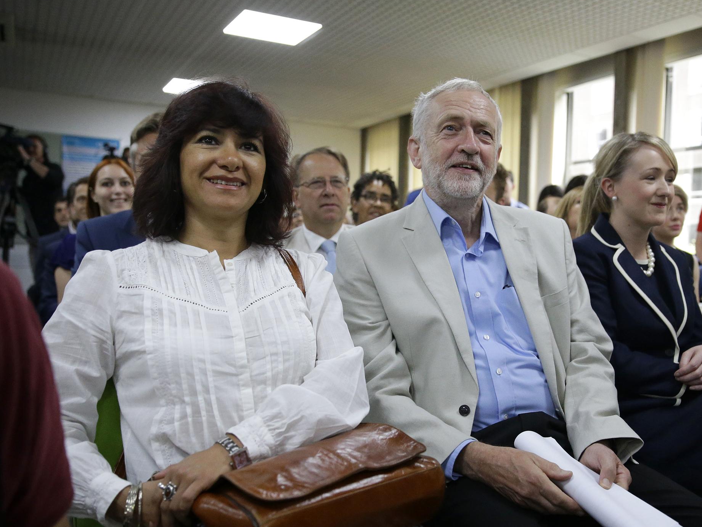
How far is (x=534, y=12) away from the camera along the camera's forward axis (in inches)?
189

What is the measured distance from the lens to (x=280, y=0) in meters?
4.66

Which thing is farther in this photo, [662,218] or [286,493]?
[662,218]

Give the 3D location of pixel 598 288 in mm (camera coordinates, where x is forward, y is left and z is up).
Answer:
(1861, -791, -79)

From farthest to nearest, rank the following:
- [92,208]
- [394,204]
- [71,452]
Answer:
[394,204]
[92,208]
[71,452]

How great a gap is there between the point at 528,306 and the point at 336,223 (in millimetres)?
1641

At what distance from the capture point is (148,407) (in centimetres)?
119

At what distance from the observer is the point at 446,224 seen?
1.73 meters

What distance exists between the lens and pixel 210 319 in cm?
124

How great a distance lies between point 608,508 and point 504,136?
6.52 metres

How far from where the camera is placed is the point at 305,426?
116cm

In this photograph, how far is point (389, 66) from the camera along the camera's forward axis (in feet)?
20.6

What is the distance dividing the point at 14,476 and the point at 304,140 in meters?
9.00

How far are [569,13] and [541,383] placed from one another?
4.22 meters

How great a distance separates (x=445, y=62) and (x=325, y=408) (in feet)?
18.2

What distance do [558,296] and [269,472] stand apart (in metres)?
1.02

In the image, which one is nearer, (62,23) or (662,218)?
(662,218)

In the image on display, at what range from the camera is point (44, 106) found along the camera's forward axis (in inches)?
304

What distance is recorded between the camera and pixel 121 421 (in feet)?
4.06

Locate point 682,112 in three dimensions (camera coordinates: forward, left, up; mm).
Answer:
(5599, -3175, 1446)

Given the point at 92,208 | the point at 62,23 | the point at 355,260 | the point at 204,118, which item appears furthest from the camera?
the point at 62,23

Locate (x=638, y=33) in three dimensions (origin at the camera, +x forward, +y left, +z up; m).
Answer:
(5.25, -2.57, 2.05)
